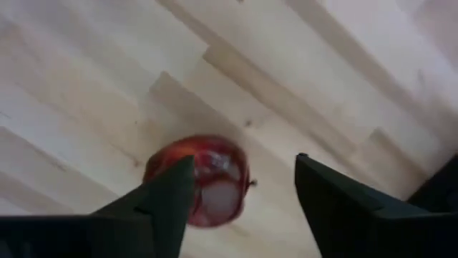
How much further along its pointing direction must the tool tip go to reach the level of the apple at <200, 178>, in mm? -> Approximately 51 millimeters.
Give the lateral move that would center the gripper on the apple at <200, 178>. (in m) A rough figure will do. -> 0.03 meters left.
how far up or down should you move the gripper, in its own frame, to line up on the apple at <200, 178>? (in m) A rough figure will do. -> 0.04 meters down.
